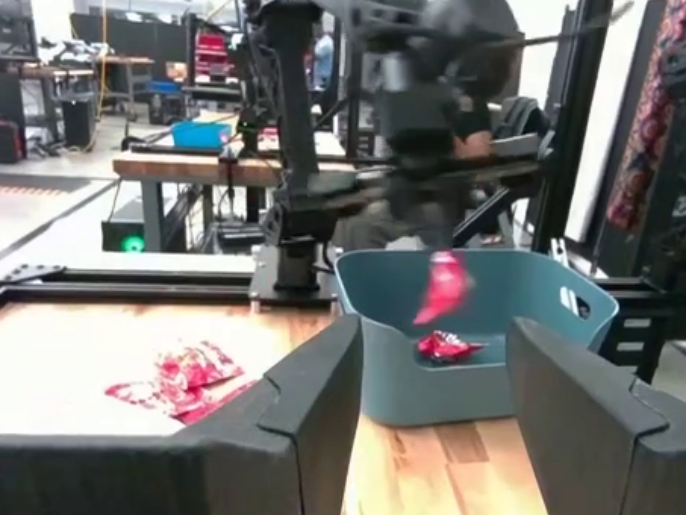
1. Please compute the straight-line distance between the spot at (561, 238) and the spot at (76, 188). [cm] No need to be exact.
454cm
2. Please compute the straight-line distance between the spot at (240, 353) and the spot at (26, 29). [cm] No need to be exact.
556cm
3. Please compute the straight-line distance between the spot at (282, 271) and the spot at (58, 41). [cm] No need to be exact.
544cm
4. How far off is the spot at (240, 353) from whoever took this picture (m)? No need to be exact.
0.58m
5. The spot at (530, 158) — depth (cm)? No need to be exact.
39cm
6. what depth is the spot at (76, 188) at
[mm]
4398mm
